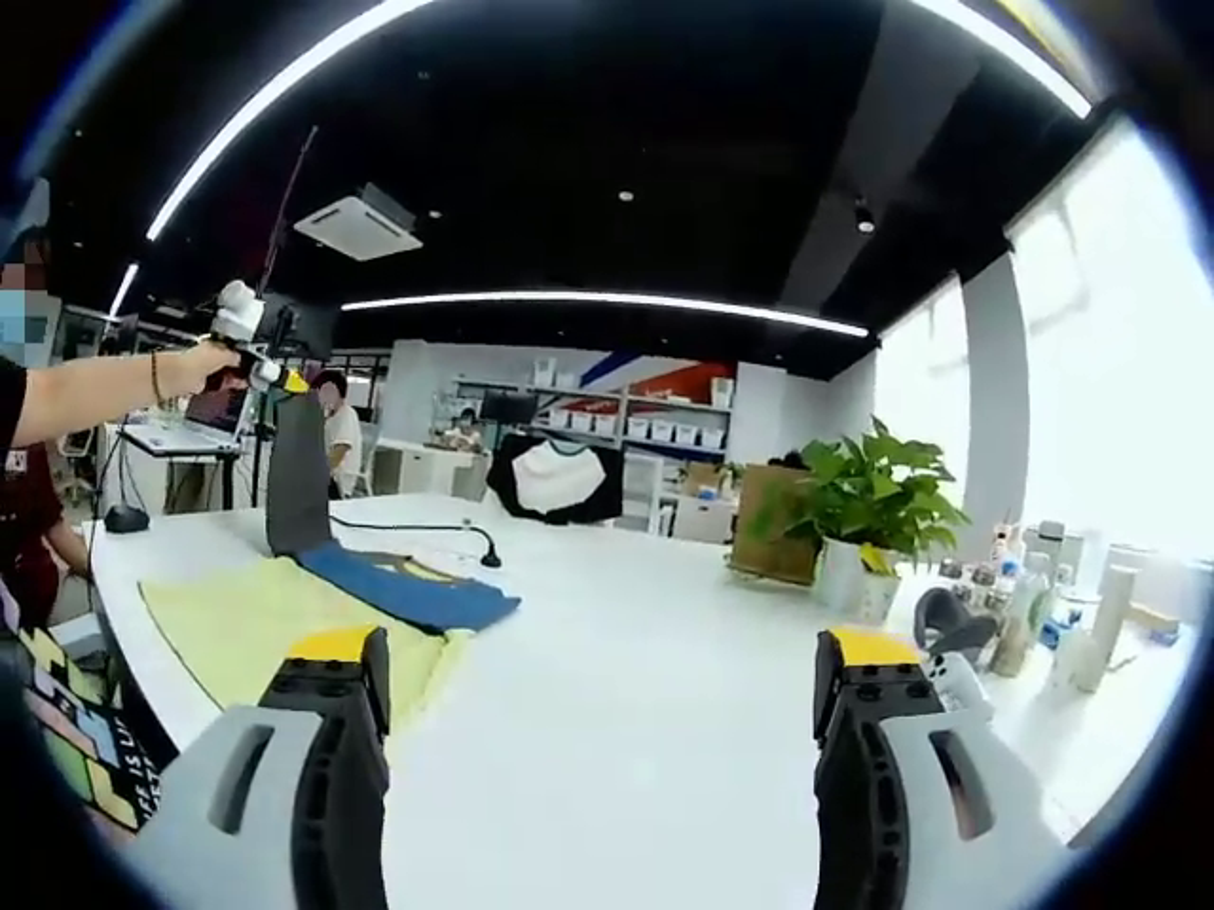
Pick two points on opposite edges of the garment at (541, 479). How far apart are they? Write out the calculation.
Physical size: about 46.0 cm
Opposite edges: (490, 472), (622, 492)
Size in the image = sqrt((622 - 490)^2 + (492 - 472)^2) = 134 px
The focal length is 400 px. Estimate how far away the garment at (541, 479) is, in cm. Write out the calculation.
Distance from the camera = focal length * physical size / size in the image = 400 * 46.0 / 134 = 137.3 cm
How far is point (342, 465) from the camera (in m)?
2.110
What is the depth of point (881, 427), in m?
0.653
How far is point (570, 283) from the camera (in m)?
4.134
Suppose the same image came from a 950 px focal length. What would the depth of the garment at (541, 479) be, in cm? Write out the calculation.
Distance from the camera = focal length * physical size / size in the image = 950 * 46.0 / 134 = 326.1 cm
